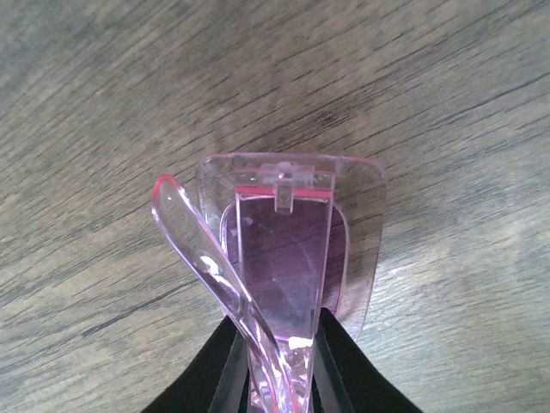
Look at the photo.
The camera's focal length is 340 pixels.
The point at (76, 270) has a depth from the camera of 117 millimeters.
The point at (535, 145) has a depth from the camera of 78 millimeters.
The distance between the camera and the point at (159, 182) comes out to 97 millimeters.
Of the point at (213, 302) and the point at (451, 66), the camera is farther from the point at (213, 302).
